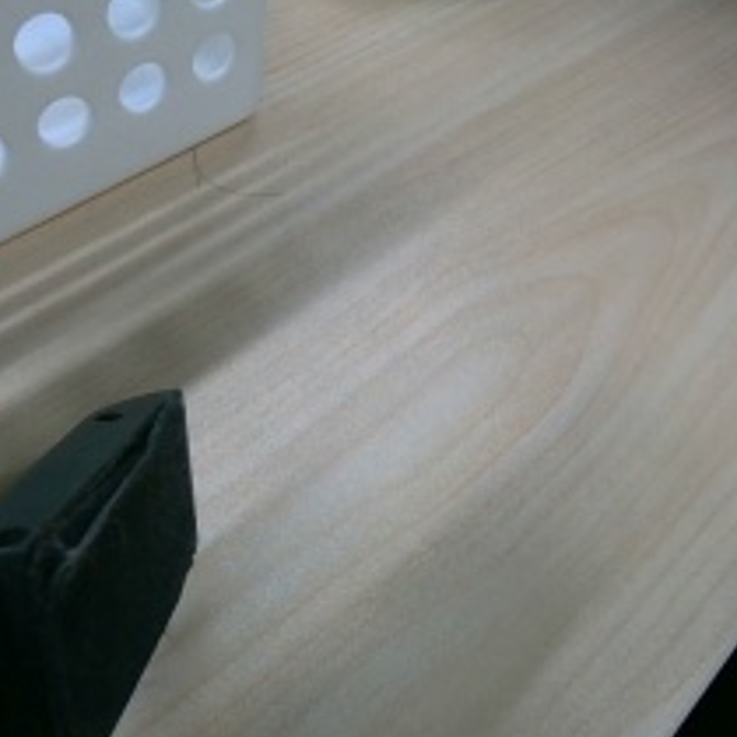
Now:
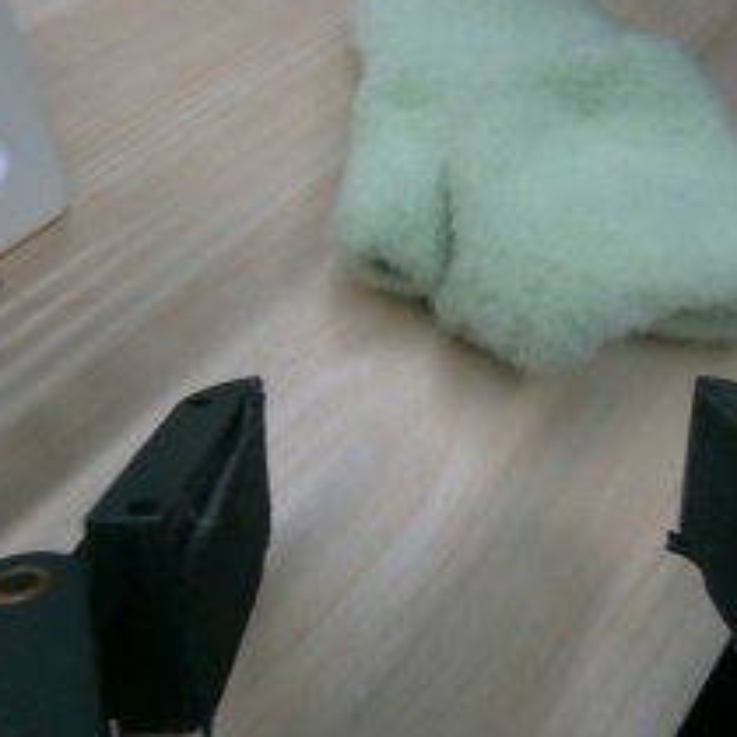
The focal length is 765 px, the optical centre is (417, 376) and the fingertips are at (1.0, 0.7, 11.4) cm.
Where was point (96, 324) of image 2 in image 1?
[278, 215]
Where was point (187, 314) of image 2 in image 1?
[356, 218]
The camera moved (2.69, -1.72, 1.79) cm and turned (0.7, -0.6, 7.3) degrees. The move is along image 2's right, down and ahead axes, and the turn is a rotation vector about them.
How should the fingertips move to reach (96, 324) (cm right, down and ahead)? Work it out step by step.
Match in image 1: (278, 215)
Lens distortion: small
Corrected for the turn = (278, 215) rotated by (-0.7, 0.6, -7.3) degrees = (268, 243)
Disparity in x = 268 - 96 = 172 px
Pixels from centre = 268 - 417 = -149 px
Depth = (focal length × move right - pixels from centre × move ahead) / disparity = (765 × 2.69 - (-149) × 1.79) / 172 = (2057.85 - (-266.71)) / 172 = 2324.56 / 172 = 13.5 cm
Right of the camera = (x - centre x) × depth / focal length = (96 - 417) × 13.5 / 765 = -5.7 cm
Down from the camera = (y - centre y) × depth / focal length = (324 - 376) × 13.5 / 765 = -0.9 cm
From the fingertips = (right, down, depth) - fingertips = (-5.7, -0.9, 13.5) - (1.0, 0.7, 11.4) = (-6.7, -1.6, 2.1) cm
Would the fingertips close on that exact spot? no
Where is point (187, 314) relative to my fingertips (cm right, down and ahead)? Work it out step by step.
Match in image 1: (356, 218)
Lens distortion: small
Corrected for the turn = (356, 218) rotated by (-0.7, 0.6, -7.3) degrees = (345, 236)
Disparity in x = 345 - 187 = 158 px
Pixels from centre = 345 - 417 = -72 px
Depth = (focal length × move right - pixels from centre × move ahead) / disparity = (765 × 2.69 - (-72) × 1.79) / 158 = (2057.85 - (-128.88)) / 158 = 2186.73 / 158 = 13.8 cm
Right of the camera = (x - centre x) × depth / focal length = (187 - 417) × 13.8 / 765 = -4.1 cm
Down from the camera = (y - centre y) × depth / focal length = (314 - 376) × 13.8 / 765 = -1.1 cm
From the fingertips = (right, down, depth) - fingertips = (-4.1, -1.1, 13.8) - (1.0, 0.7, 11.4) = (-5.1, -1.8, 2.4) cm
Would the fingertips close on that exact spot? no
